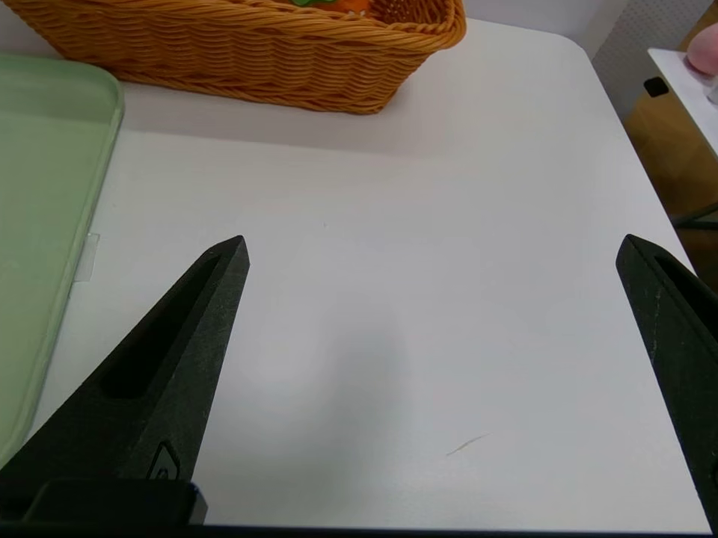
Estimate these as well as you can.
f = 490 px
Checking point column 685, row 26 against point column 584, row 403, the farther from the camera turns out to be point column 685, row 26.
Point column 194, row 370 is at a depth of 9.5 centimetres.
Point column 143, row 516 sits 6.1 centimetres from the camera.
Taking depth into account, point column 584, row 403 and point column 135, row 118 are 33.1 centimetres apart.
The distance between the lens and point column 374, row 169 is 34.3 centimetres.
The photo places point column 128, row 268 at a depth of 26.7 centimetres.
